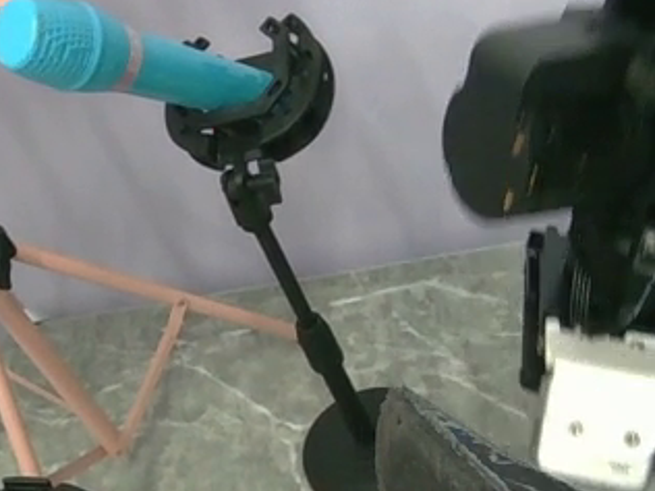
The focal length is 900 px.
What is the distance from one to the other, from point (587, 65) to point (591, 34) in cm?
1.8

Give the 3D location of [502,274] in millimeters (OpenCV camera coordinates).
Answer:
(147, 26, 803)

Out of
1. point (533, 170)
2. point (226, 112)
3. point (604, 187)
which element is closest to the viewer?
point (533, 170)

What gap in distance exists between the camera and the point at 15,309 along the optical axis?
63.1 cm

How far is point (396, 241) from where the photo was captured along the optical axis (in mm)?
896

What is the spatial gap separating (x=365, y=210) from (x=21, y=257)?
36.0 centimetres

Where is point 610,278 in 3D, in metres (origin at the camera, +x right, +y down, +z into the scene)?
(0.113, 0.014, 0.386)

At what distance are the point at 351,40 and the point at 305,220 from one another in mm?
199

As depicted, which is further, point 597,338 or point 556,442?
point 597,338

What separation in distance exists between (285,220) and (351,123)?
0.13m

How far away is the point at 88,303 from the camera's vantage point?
38.47 inches

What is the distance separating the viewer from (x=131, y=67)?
462 millimetres

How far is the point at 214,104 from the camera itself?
0.53 metres

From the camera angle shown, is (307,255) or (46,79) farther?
(307,255)

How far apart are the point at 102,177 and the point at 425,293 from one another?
0.34m

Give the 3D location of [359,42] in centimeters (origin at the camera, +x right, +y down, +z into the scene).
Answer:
(2.3, -16.6, 75.7)

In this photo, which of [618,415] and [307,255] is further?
[307,255]

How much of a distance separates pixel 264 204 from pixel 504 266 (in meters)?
0.33

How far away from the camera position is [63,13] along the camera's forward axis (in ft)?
1.38

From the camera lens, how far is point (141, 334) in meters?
0.90

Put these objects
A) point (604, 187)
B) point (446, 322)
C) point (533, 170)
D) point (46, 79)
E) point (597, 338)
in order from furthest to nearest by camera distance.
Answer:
point (446, 322) > point (46, 79) > point (597, 338) > point (604, 187) > point (533, 170)

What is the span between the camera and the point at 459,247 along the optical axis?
891 mm

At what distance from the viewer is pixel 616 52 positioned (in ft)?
1.10
